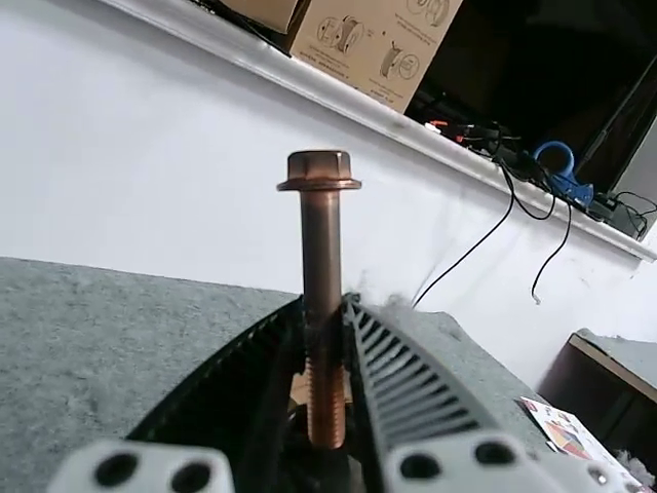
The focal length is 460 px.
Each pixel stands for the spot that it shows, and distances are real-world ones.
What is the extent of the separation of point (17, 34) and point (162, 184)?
0.163 m

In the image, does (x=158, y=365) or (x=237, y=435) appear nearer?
(x=237, y=435)

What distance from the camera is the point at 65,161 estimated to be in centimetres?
39.7

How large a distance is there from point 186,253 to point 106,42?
0.216m

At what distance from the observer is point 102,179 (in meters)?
0.420

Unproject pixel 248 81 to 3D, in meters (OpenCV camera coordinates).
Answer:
(-0.078, -0.163, 0.454)

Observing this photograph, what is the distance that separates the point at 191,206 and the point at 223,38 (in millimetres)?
166

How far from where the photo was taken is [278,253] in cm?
57.6

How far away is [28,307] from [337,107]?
36.2cm

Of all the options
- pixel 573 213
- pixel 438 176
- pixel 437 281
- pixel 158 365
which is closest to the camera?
pixel 158 365

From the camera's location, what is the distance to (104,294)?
0.443m

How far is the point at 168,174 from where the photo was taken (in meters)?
0.452

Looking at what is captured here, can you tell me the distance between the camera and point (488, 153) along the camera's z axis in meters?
0.762

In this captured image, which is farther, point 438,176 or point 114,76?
point 438,176

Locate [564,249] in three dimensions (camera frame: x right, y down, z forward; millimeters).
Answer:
(491, 2, 968)

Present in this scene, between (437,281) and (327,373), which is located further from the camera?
(437,281)

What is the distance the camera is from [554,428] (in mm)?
642

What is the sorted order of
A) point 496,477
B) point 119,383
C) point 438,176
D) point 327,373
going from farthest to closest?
point 438,176, point 119,383, point 327,373, point 496,477

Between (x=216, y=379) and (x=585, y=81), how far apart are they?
4.218 feet

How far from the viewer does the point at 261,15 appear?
41.4cm

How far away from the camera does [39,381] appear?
309 mm

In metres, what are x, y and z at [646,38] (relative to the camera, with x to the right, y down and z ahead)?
(0.782, -0.516, 1.130)

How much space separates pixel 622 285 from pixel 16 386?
1.325 m
